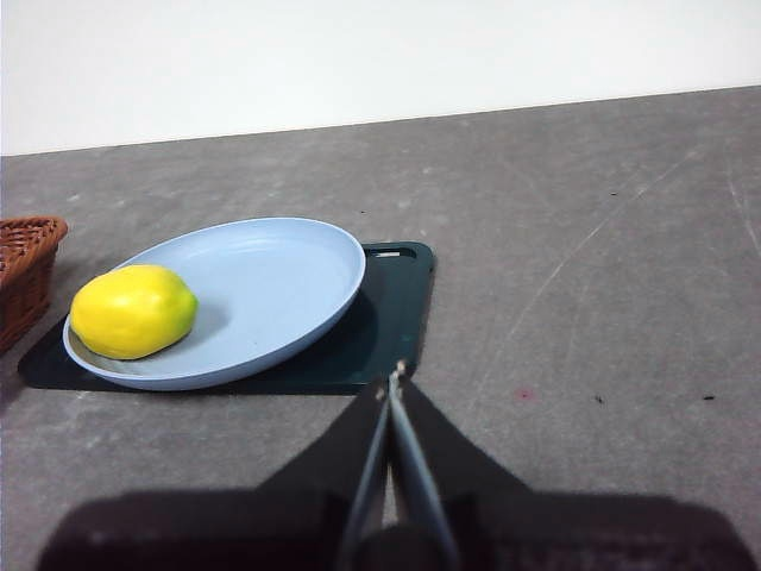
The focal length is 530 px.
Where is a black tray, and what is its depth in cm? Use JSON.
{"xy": [378, 332], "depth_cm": 34.1}
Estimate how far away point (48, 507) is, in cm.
26.6
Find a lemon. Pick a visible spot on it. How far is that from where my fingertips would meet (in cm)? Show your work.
Where the fingertips would meet: at (394, 412), depth ≈ 12.3 cm
Lemon: at (136, 309), depth ≈ 31.8 cm
Ahead = object depth - fingertip depth = 31.8 - 12.3 = 19.5 cm
Right of the fingertips ≈ -15.1 cm
Down from the fingertips ≈ -1.4 cm
Total distance = √(ahead² + right² + down²) = √(19.5² + (-15.1)² + (-1.4)²) = 24.7 cm
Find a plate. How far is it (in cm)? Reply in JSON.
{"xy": [274, 282], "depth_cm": 40.0}
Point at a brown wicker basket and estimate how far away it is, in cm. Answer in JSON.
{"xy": [17, 294], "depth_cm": 37.8}
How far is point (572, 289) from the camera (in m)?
0.361
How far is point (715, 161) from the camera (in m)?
0.499
